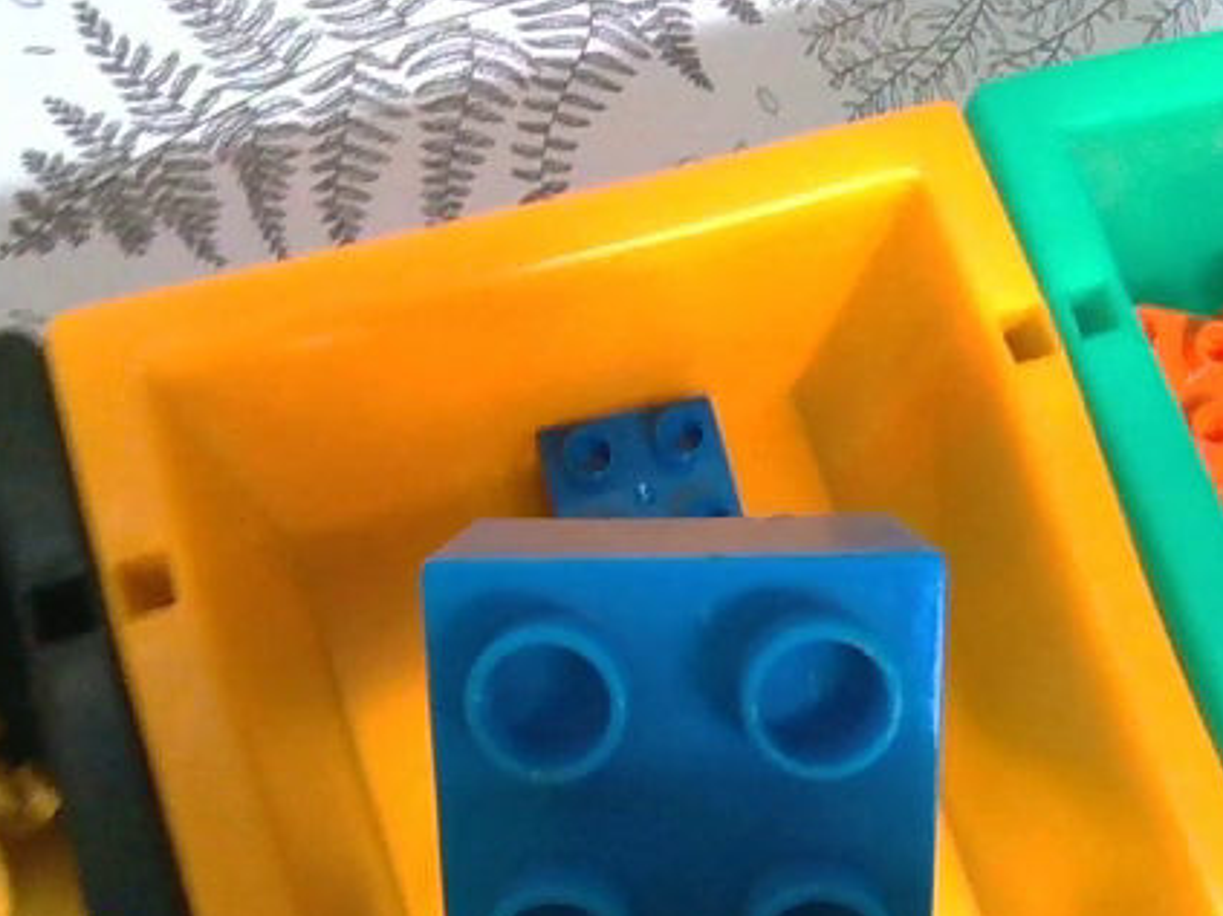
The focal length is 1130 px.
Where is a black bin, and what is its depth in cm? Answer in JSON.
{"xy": [21, 611], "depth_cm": 12.5}
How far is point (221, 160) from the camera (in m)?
0.22
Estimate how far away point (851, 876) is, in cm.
6.8
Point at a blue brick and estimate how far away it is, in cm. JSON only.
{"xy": [683, 842], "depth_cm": 6.9}
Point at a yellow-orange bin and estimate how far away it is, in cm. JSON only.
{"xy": [281, 466], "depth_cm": 16.8}
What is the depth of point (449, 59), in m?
0.23
